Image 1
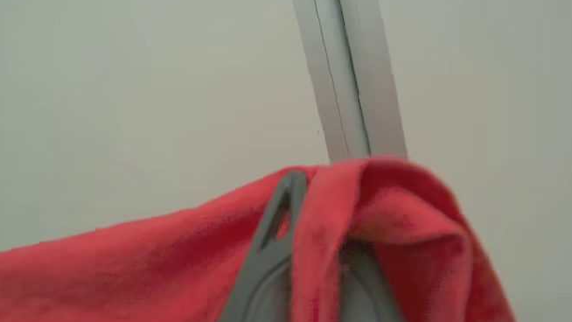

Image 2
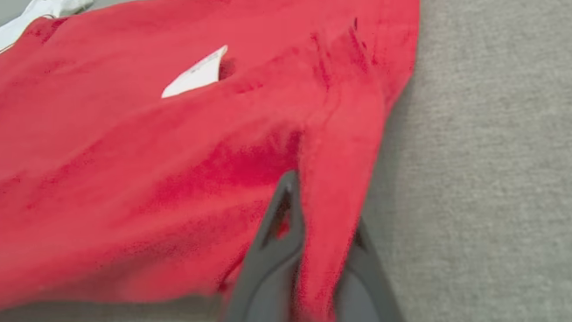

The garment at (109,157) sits 0.184 m from the camera.
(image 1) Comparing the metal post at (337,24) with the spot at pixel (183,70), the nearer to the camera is the metal post at (337,24).
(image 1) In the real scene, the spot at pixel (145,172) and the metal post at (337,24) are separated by 0.254 m, point to point.
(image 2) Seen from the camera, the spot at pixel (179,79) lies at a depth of 0.199 m.
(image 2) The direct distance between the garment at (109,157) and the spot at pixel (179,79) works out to 0.046 m.
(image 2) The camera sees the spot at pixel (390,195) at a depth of 0.138 m.
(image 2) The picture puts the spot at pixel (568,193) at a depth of 0.118 m.
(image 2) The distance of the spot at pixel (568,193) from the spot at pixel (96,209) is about 0.162 m.
